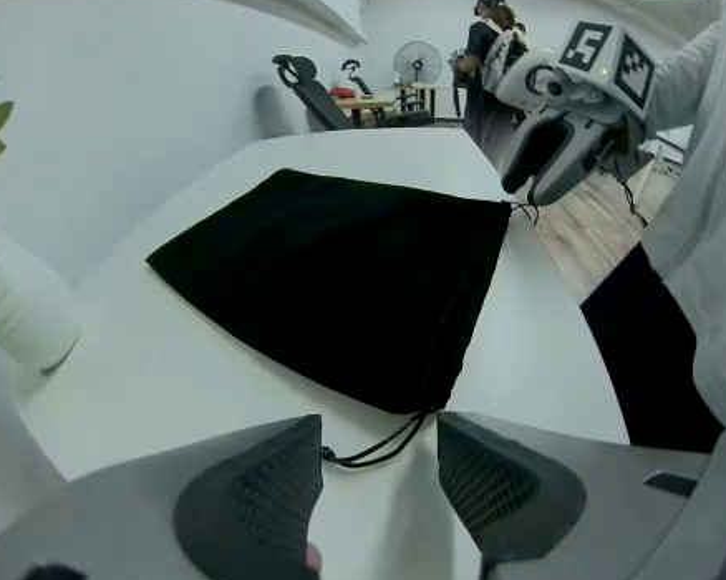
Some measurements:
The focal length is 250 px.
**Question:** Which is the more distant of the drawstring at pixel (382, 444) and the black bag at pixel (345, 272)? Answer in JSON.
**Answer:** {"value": "black bag"}

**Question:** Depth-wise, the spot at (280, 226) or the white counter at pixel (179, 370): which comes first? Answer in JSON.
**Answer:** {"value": "white counter at pixel (179, 370)"}

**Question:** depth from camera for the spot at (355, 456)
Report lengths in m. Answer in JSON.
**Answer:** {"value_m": 0.105}

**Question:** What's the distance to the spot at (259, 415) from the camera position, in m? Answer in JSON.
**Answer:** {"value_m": 0.131}

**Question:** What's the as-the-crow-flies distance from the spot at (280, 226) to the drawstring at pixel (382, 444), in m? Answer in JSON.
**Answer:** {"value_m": 0.231}

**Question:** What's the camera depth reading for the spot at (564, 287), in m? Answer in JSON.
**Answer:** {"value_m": 0.163}

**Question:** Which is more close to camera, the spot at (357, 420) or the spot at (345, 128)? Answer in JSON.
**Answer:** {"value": "spot at (357, 420)"}

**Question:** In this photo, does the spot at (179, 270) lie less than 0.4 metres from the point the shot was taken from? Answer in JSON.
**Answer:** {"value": true}

